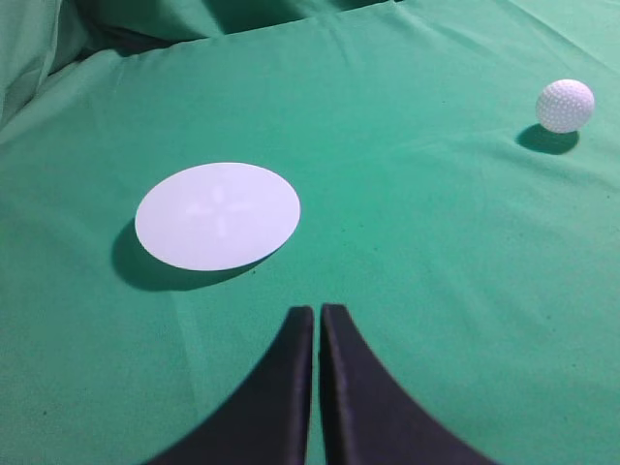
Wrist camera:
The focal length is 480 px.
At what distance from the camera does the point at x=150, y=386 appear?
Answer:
Depth: 25.8 centimeters.
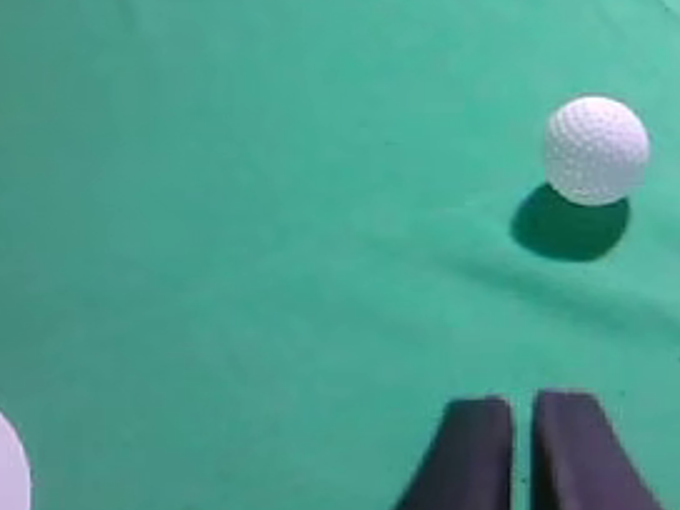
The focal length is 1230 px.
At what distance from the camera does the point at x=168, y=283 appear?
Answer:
Depth: 45.3 centimeters.
